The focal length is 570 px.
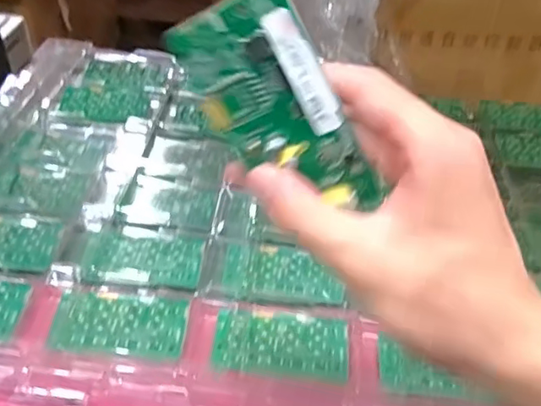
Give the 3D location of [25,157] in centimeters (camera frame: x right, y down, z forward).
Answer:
(-23.4, -4.3, 54.5)

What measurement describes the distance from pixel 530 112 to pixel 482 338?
1.794 ft

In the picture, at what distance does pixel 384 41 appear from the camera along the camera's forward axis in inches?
34.96

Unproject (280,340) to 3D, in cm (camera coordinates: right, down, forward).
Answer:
(0.7, 9.8, 40.5)

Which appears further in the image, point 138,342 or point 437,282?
point 138,342

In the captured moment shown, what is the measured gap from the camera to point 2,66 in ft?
2.129

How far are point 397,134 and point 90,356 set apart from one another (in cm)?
27.8

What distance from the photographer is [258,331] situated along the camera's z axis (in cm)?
41.0

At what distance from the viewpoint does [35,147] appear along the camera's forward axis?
1.832ft

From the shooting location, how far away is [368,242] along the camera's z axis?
0.677ft

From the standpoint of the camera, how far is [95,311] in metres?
0.412

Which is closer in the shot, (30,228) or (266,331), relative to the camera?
(266,331)

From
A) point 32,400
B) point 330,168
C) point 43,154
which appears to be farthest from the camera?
point 43,154

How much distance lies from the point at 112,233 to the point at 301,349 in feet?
0.610

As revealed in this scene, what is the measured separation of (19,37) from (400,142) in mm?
786

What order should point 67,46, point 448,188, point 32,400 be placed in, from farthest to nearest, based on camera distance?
1. point 67,46
2. point 32,400
3. point 448,188

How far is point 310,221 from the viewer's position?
0.217 m

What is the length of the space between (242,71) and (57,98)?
459mm

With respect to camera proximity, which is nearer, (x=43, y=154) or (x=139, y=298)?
(x=139, y=298)

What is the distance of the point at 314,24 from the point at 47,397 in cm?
58.2

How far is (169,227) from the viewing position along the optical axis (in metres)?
0.481

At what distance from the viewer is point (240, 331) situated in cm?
40.9

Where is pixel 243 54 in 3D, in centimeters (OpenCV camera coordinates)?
(-1.0, -5.5, 21.3)
